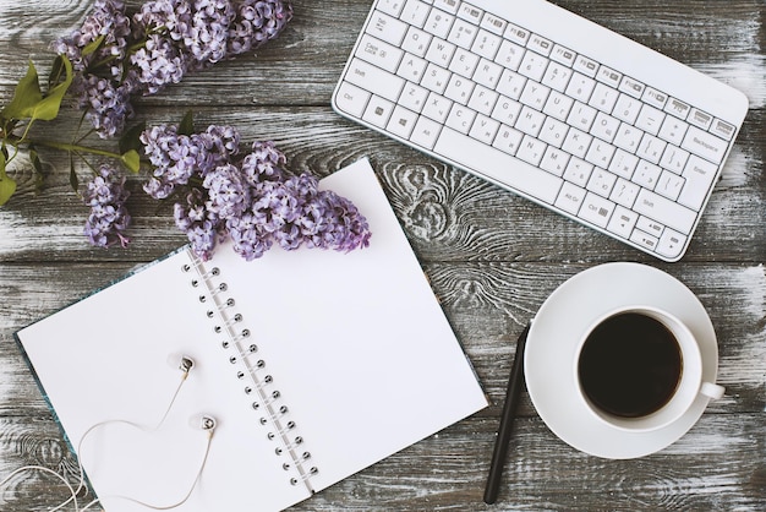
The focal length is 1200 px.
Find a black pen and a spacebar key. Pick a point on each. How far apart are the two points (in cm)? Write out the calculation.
Black pen: pixel (507, 420), depth ≈ 91.5 cm
Spacebar key: pixel (497, 165), depth ≈ 89.8 cm
Difference across the image ≈ 19.3 cm
Depth difference = 91.5 - 89.8 = 1.7 cm
Straight-line distance = √(difference across the image² + depth difference²) = √(19.3² + 1.7²) = 19.4 cm
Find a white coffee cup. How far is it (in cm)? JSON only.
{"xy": [640, 369], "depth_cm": 88.2}
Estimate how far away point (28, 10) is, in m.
0.917
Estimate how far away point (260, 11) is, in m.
0.890
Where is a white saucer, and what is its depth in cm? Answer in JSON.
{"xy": [568, 333], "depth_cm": 88.3}
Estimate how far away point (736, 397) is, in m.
0.932
